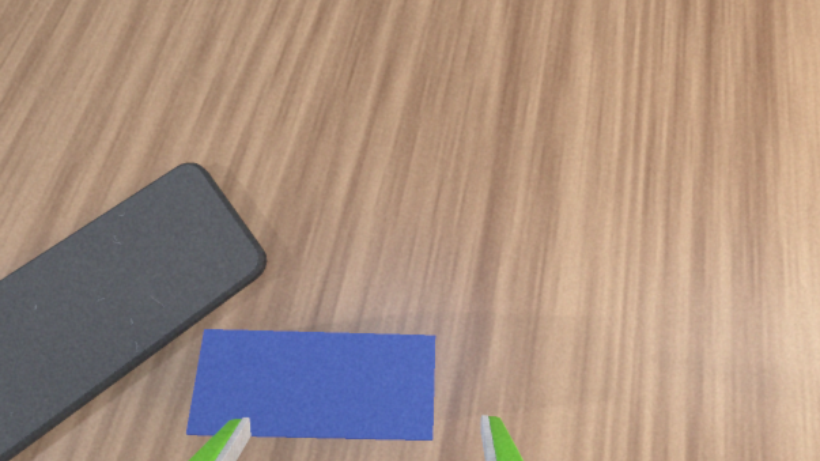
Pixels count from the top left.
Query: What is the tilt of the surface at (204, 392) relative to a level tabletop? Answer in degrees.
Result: 0
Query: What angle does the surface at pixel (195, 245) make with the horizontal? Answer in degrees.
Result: 0
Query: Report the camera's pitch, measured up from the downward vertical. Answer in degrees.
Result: 14
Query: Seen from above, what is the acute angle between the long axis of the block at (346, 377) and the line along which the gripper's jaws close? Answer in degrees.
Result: 2
